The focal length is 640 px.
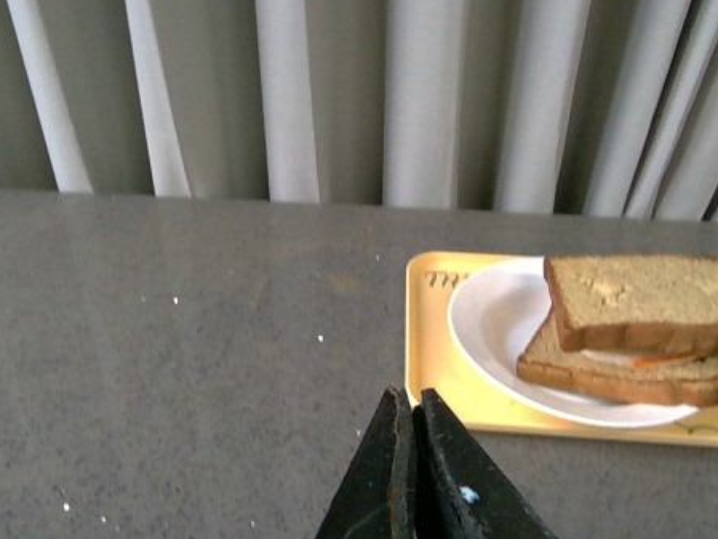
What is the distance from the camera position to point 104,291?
0.577 metres

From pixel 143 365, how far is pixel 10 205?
36.9 cm

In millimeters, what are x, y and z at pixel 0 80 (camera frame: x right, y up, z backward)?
(-400, 211, -703)

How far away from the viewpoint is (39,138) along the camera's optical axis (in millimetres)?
737

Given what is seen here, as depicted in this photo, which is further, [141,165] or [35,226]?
[141,165]

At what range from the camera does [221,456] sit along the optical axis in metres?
0.408

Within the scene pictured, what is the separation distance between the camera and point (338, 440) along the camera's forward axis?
1.383 feet

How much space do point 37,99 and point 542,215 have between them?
0.560 meters

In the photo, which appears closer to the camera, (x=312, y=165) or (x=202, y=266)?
(x=202, y=266)

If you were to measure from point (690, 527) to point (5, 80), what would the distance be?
30.01 inches

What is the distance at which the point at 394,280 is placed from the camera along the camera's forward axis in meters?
0.597

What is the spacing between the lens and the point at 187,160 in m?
0.688

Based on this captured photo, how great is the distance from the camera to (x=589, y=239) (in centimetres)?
66.8

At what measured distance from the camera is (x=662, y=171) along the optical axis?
675mm

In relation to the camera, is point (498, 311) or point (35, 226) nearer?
point (498, 311)

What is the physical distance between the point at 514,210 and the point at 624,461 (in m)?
0.368

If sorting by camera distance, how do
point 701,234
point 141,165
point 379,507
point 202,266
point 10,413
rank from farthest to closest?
point 141,165 > point 701,234 > point 202,266 > point 10,413 > point 379,507

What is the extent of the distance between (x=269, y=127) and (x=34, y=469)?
1.362ft

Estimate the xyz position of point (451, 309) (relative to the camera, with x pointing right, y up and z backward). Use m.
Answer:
(0.071, -0.030, -0.488)

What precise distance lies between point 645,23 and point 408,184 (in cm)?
27.6

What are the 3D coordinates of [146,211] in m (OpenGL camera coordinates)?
(-0.240, 0.065, -0.717)

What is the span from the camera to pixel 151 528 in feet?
1.187

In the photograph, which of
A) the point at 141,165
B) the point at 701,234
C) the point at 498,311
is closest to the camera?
the point at 498,311
